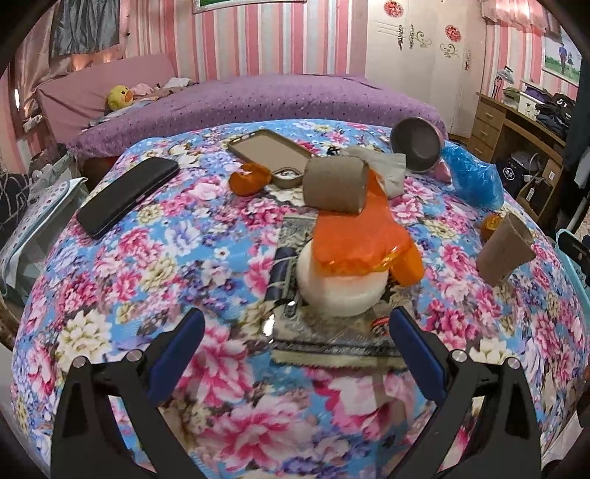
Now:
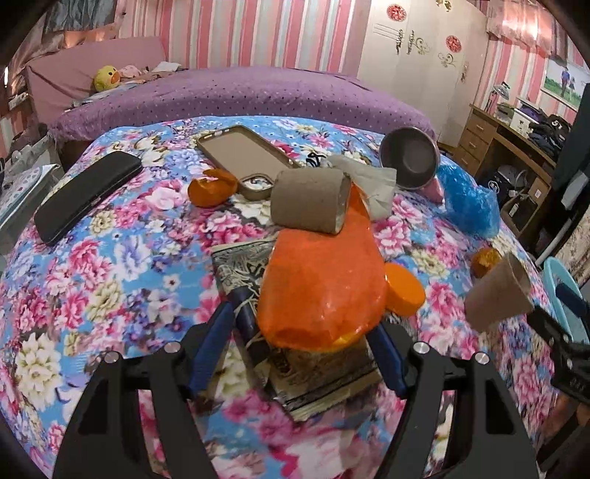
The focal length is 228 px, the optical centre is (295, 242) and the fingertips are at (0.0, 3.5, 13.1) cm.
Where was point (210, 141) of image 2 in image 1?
[239, 144]
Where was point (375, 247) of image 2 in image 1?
[392, 218]
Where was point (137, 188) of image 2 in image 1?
[178, 185]
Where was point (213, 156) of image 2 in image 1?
[244, 155]
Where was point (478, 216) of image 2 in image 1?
[483, 189]
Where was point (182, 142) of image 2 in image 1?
[213, 146]
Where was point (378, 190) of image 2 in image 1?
[391, 172]
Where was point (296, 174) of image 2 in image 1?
[323, 162]
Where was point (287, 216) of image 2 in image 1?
[318, 198]
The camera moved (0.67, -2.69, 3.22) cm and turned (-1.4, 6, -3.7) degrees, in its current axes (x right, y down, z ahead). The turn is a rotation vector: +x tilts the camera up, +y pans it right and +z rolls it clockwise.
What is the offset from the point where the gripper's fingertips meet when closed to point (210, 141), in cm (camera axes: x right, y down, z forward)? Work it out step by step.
Same point in image 1: (239, 144)
Lens distortion: too large to triangulate
Estimated depth ≈ 26.4 cm
Right of the camera ≈ -11.2 cm
Down from the camera ≈ -13.2 cm
Offset = (right, down, depth) - fingertips = (-11.2, -13.2, 26.4) - (0.0, 3.5, 13.1) = (-11.2, -16.7, 13.3) cm
Between the fingers? no
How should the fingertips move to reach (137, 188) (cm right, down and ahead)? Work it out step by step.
Same point in image 1: (178, 185)
Lens distortion: too large to triangulate
Estimated depth ≈ 19.3 cm
Right of the camera ≈ -16.7 cm
Down from the camera ≈ -5.7 cm
Offset = (right, down, depth) - fingertips = (-16.7, -5.7, 19.3) - (0.0, 3.5, 13.1) = (-16.7, -9.2, 6.2) cm
Between the fingers? no
